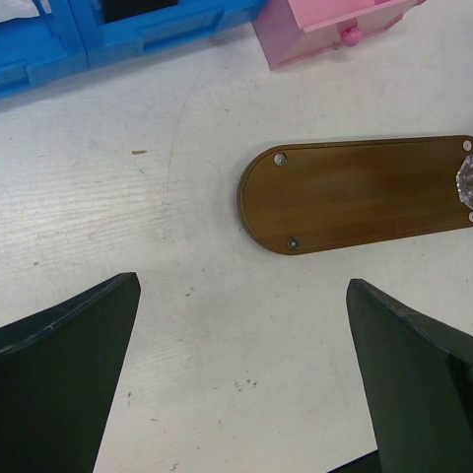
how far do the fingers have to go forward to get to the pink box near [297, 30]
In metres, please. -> about 0.25 meters
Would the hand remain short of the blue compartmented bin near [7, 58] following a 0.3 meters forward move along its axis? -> no
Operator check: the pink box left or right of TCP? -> right
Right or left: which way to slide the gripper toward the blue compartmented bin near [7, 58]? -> left
